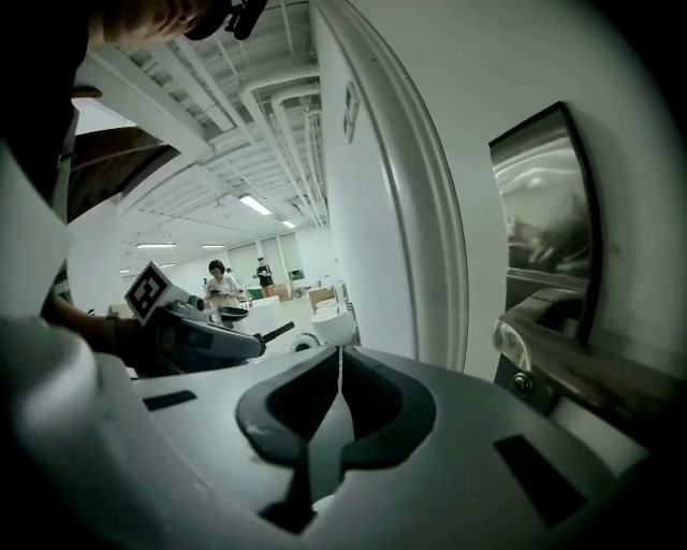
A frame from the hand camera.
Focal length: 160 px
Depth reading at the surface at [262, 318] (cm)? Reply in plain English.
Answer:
As far as I can tell, the surface at [262, 318] is 314.8 centimeters from the camera.
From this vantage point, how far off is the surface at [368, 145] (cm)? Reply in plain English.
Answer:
Along the camera's viewing axis, the surface at [368, 145] is 33.5 centimeters out.
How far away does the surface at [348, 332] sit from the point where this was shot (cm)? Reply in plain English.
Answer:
Relative to the camera, the surface at [348, 332] sits at a depth of 227.5 centimeters.
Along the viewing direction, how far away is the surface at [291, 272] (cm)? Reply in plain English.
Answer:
Measured from the camera, the surface at [291, 272] is 467.3 centimeters away.
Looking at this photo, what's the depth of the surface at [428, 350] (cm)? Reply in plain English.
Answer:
The surface at [428, 350] sits 23.2 centimeters from the camera.
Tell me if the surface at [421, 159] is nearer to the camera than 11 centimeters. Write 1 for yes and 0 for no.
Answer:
0
